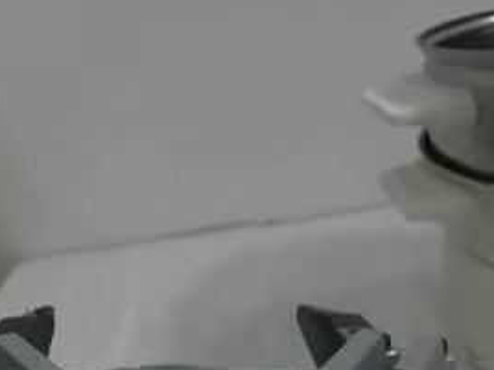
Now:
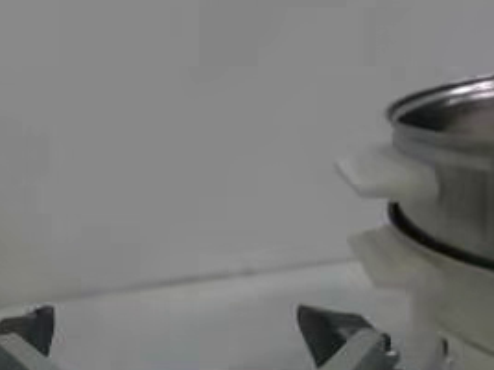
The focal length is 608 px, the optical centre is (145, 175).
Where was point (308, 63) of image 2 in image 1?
[330, 2]
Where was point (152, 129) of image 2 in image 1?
[169, 77]
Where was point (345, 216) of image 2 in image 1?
[374, 155]
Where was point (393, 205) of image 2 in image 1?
[425, 138]
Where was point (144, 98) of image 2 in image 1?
[161, 44]
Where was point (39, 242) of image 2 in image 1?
[58, 195]
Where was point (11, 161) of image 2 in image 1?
[28, 114]
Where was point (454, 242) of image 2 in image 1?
[492, 168]
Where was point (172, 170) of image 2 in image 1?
[191, 118]
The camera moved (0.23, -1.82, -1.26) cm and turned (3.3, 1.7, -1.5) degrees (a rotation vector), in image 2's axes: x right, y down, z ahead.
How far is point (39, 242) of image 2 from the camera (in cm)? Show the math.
Match in image 1: (58, 195)
Lens distortion: small
With the camera's turn undone = (58, 195) rotated by (-3.3, -1.7, 1.5) degrees = (38, 228)
Parallax in y = 228 − 242 = -14 px
Pixels from centre = 228 − 175 = 53 px
Depth = (focal length × move down − pixels from centre × move ahead) ÷ parallax = (608 × (-1.82) − 53 × (-1.26)) ÷ (-14) = (-1106.56 − (-66.78)) ÷ (-14) = -1039.78 ÷ (-14) = 74.3 cm
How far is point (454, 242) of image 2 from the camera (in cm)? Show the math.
Match in image 1: (492, 168)
Lens distortion: small
With the camera's turn undone = (492, 168) rotated by (-3.3, -1.7, 1.5) degrees = (469, 212)
Parallax in y = 212 − 242 = -30 px
Pixels from centre = 212 − 175 = 37 px
Depth = (focal length × move down − pixels from centre × move ahead) ÷ parallax = (608 × (-1.82) − 37 × (-1.26)) ÷ (-30) = (-1106.56 − (-46.62)) ÷ (-30) = -1059.94 ÷ (-30) = 35.3 cm
